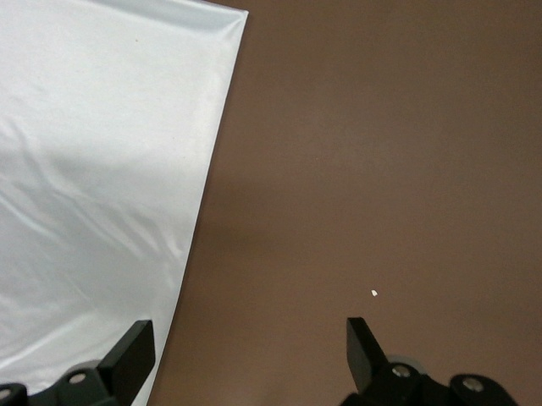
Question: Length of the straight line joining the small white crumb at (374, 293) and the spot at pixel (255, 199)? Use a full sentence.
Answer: The vector from the small white crumb at (374, 293) to the spot at pixel (255, 199) has a length of 0.244 m.

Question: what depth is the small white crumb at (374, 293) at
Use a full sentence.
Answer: In camera coordinates, the small white crumb at (374, 293) has a depth of 0.524 m.

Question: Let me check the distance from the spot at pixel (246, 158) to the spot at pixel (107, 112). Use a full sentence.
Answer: From the spot at pixel (246, 158) to the spot at pixel (107, 112) it is 0.221 m.

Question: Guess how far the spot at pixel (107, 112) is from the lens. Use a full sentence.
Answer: The z-distance from the camera to the spot at pixel (107, 112) is 0.492 m.

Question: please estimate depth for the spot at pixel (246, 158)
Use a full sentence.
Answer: The image puts the spot at pixel (246, 158) at a depth of 0.499 m.

